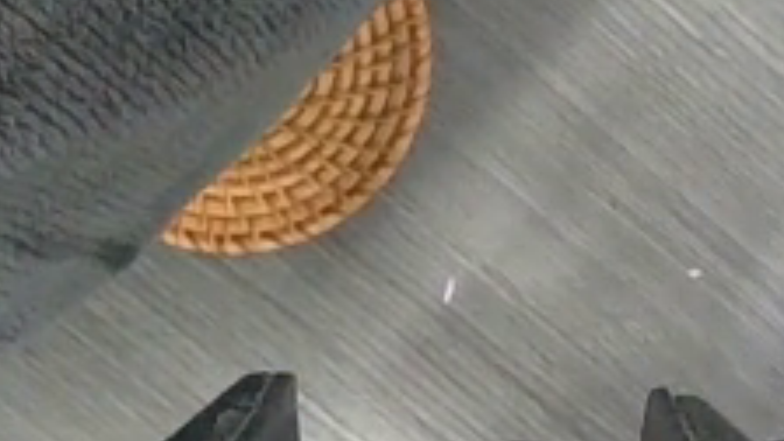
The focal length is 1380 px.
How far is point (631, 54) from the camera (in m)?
0.384
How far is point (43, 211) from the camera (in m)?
0.199
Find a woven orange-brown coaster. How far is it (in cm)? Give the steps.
Pixel: (327, 159)
Opposite edges: (231, 253), (430, 47)
Span in the image = sqrt((430 - 231)^2 + (253 - 47)^2) = 286 px
True span ≈ 7.8 cm
Depth = focal length * true span / span in the image = 1380 * 7.8 / 286 = 37.6 cm
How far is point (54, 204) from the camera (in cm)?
20.0
